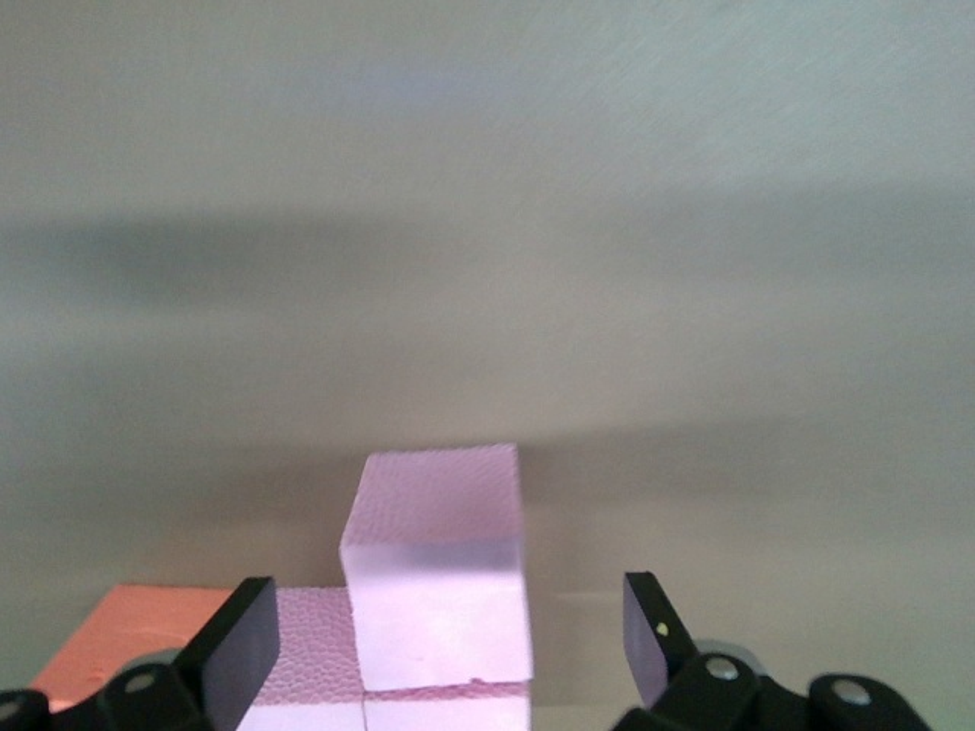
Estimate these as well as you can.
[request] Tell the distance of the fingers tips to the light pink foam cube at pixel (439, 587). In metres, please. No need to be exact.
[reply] 0.03
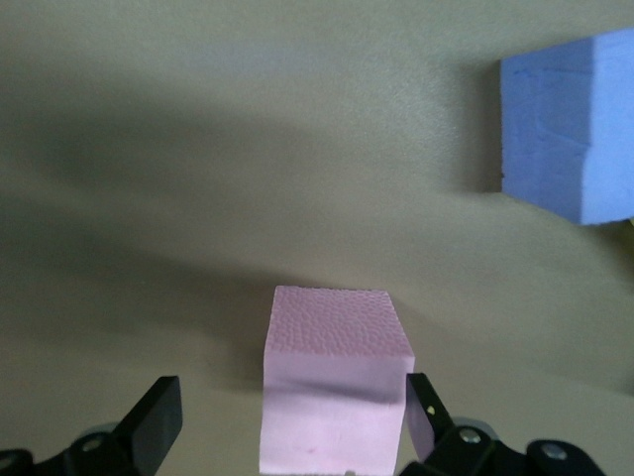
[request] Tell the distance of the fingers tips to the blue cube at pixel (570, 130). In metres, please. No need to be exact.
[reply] 0.14
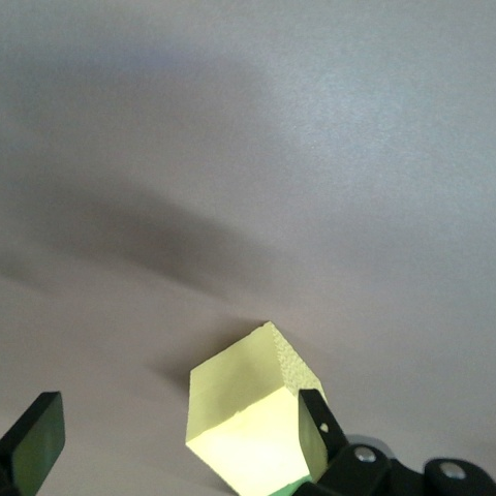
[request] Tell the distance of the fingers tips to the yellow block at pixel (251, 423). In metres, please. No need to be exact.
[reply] 0.06
